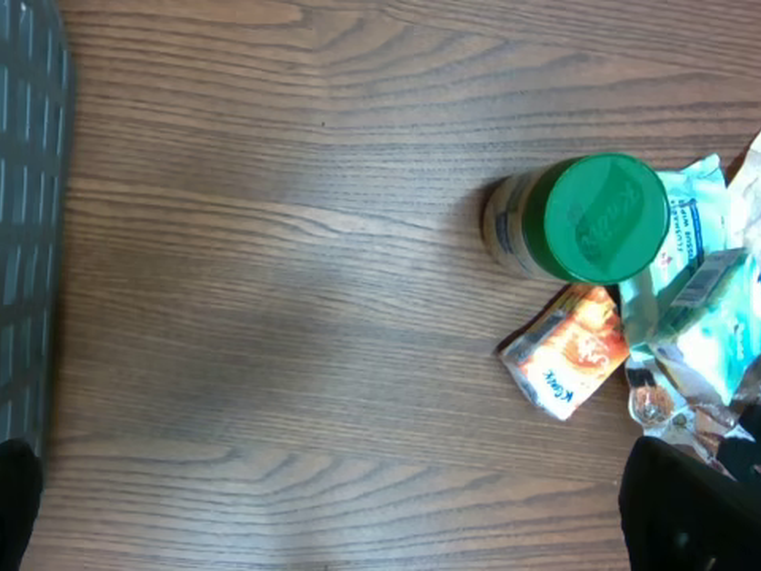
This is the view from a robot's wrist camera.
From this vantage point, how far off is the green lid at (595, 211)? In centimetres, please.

Relative to the camera, the green lid at (595, 211) sits at a depth of 25.2 cm.

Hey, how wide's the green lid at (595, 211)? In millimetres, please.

The green lid at (595, 211) is approximately 69 mm in width.

